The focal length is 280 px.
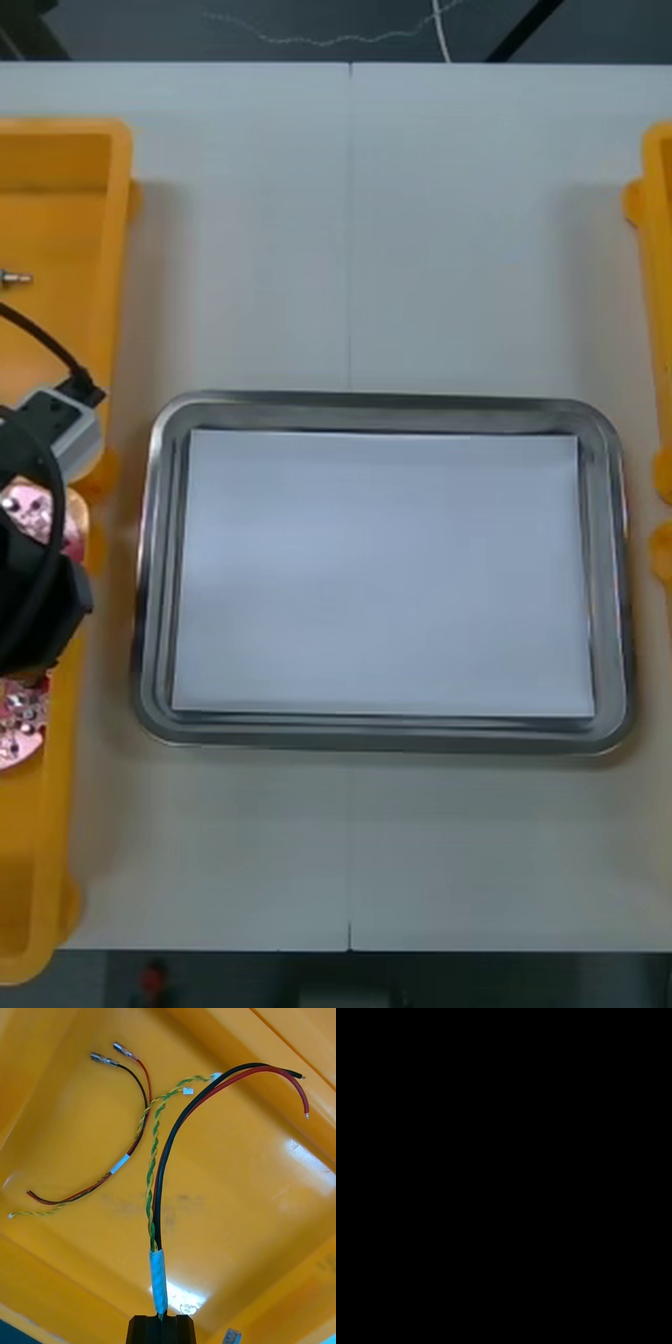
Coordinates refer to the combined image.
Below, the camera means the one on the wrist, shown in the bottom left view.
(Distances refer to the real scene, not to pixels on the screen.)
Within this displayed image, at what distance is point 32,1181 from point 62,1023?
5.56 inches

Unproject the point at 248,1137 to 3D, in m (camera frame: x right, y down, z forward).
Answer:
(0.069, -0.032, 0.240)

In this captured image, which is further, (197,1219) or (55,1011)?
(197,1219)

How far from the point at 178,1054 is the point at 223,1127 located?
0.225 ft

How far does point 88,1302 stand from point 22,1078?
0.751ft

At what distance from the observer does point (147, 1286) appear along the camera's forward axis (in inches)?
11.62

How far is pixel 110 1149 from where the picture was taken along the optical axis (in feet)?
0.815

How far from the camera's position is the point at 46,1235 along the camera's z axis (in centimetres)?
28.1

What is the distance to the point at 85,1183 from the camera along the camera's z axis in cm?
26.0

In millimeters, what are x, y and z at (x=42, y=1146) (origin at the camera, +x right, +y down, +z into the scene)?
(-115, -27, 251)

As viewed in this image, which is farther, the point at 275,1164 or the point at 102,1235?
the point at 102,1235

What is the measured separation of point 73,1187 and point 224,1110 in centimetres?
15.4

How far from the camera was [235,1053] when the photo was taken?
0.600 ft

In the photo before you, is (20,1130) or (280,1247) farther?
(280,1247)

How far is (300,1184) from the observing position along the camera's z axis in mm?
251

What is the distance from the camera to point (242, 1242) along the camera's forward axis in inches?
10.73

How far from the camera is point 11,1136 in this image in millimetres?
249
